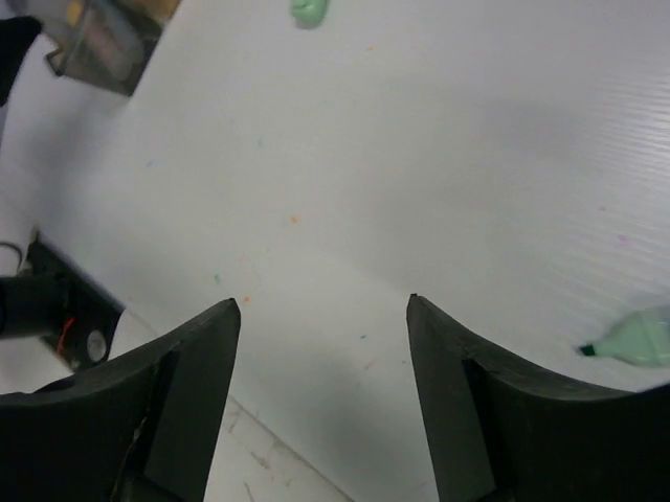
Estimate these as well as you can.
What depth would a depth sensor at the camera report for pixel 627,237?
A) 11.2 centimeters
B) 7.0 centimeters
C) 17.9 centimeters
C
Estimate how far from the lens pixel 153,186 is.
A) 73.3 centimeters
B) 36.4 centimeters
B
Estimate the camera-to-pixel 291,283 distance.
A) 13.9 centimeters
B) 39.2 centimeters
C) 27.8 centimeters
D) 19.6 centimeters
C
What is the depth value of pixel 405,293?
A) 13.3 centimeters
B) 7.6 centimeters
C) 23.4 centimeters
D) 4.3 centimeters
C
